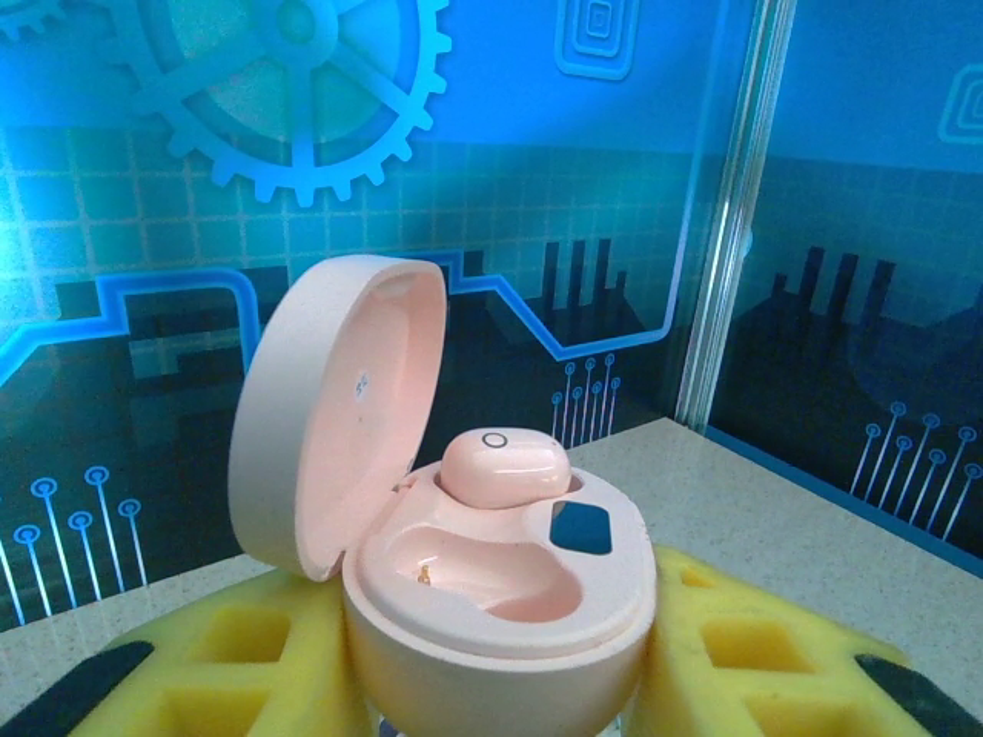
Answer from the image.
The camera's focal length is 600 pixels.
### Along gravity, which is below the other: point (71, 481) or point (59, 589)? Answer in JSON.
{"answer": "point (59, 589)"}

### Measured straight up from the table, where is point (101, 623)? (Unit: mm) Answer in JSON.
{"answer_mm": 0}

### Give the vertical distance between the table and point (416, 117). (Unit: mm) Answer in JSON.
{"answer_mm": 421}

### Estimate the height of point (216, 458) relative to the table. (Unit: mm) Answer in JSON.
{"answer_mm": 111}

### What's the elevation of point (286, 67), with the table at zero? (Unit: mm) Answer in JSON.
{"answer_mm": 453}

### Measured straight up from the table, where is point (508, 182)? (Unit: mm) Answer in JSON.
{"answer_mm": 362}

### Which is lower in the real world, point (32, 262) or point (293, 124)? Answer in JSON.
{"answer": "point (32, 262)"}

